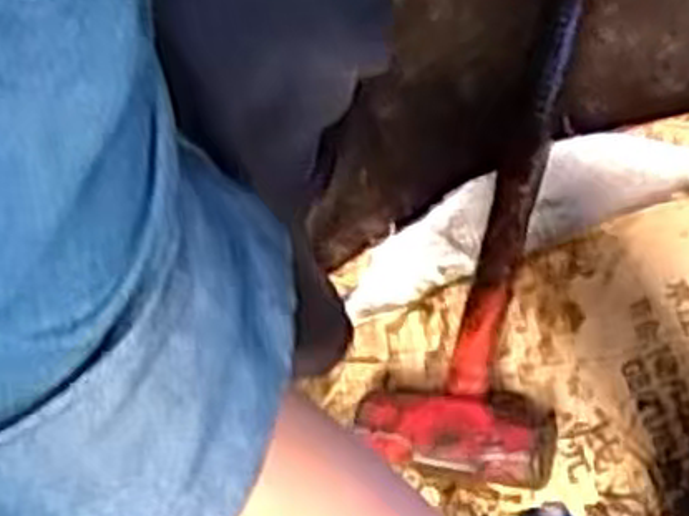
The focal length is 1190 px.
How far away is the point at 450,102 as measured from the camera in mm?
767

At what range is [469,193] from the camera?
2.394 ft

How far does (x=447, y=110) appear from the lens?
765 mm

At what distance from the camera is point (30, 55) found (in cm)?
24.5

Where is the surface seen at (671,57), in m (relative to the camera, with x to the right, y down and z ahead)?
(0.214, -0.132, 0.762)

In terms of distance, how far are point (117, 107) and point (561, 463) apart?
1.521 feet

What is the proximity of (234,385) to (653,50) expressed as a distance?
53.0 cm

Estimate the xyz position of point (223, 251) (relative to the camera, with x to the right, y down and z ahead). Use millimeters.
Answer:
(-31, -2, 318)

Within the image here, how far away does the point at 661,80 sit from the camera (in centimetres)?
75.6

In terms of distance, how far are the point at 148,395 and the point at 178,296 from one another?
26 millimetres

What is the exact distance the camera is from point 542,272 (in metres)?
0.698

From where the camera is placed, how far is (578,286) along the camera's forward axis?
0.687 m

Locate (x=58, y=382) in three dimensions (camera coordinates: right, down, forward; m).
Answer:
(-0.069, 0.031, 0.302)

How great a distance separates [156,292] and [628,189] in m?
0.470

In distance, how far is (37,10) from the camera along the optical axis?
236 millimetres

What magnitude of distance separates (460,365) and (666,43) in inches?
10.59

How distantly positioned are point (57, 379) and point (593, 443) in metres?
0.422

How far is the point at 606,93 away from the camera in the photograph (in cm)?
75.6
